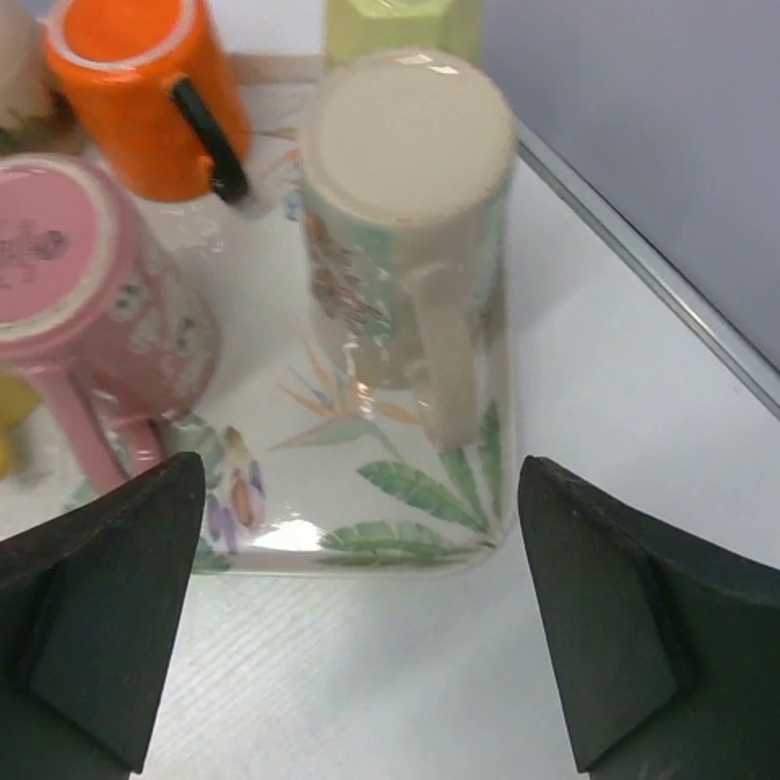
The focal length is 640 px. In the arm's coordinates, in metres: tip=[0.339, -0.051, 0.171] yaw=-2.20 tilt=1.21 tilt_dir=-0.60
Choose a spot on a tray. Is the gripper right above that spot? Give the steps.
Tray: at (361, 491)
Spot straight below the gripper: (392, 542)
Gap right in the picture ~ -0.014 m
Gap up in the picture ~ 0.024 m
Picture right, in the arm's axes = (cos(yaw), sin(yaw)) = (cos(-2.20), sin(-2.20)) = (-0.589, -0.808)
Picture up, in the arm's axes = (-sin(yaw), cos(yaw)) = (0.808, -0.589)
Move = gap right * picture right + gap up * picture up = -0.014 * (-0.589, -0.808) + 0.024 * (0.808, -0.589) = (0.028, -0.003) m
Goal = tip + move = (0.339, -0.051) + (0.028, -0.003) = (0.367, -0.054) m
Length of the move = sqrt(0.028**2 + (-0.003)**2) = 0.028 m
Lined up (within 0.02 m)? 0.028 >= 0.02, so no
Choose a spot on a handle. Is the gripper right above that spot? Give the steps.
Handle: at (231, 186)
Spot straight below the gripper: (392, 542)
Gap right in the picture ~ -0.080 m
Gap up in the picture ~ 0.178 m
Picture right, in the arm's axes = (cos(yaw), sin(yaw)) = (cos(-2.20), sin(-2.20)) = (-0.589, -0.808)
Picture up, in the arm's axes = (-sin(yaw), cos(yaw)) = (0.808, -0.589)
Move = gap right * picture right + gap up * picture up = -0.080 * (-0.589, -0.808) + 0.178 * (0.808, -0.589) = (0.191, -0.040) m
Goal = tip + move = (0.339, -0.051) + (0.191, -0.040) = (0.530, -0.091) m
Length of the move = sqrt(0.191**2 + (-0.040)**2) = 0.195 m
Lined up (within 0.02 m)? 0.195 >= 0.02, so no
